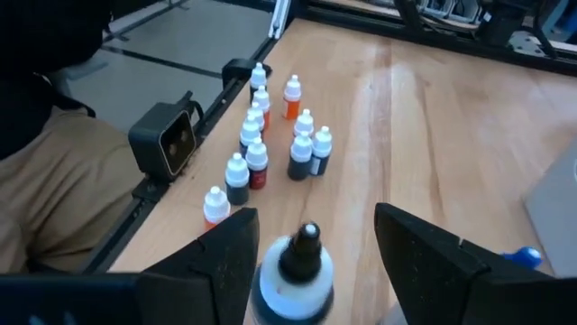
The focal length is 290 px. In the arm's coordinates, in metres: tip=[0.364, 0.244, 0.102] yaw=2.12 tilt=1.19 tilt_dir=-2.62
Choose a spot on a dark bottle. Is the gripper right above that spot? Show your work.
Dark bottle: at (293, 272)
Going straight down, the gripper lands at: (295, 319)
Offset right in the image ≈ -0.009 m
Offset up in the image ≈ -0.020 m (measured in the arm's xy plane; from this camera angle, the point appears above the landing spot)
Image right, in the arm's axes = (cos(yaw), sin(yaw)) = (cos(2.12), sin(2.12)) = (-0.522, 0.853)
Image up, in the arm's axes = (-sin(yaw), cos(yaw)) = (-0.853, -0.522)
Move = offset right × image right + offset up × image up = -0.009 × (-0.522, 0.853) + (-0.020) × (-0.853, -0.522) = (0.022, 0.003) m
Target = tip + move = (0.364, 0.244) + (0.022, 0.003) = (0.386, 0.247) m
Distance to move = √(0.022² + 0.003²) = 0.022 m
Lined up (within 0.02 m)? 0.022 ≥ 0.02, so no
